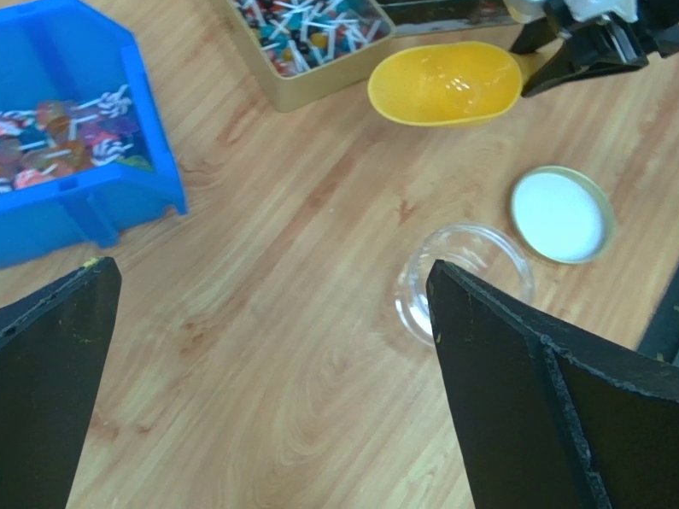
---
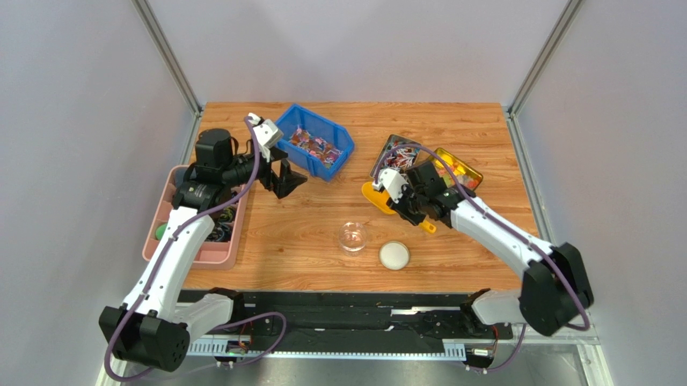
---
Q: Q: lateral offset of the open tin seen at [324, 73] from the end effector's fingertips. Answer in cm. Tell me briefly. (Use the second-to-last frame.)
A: 4 centimeters right, roughly.
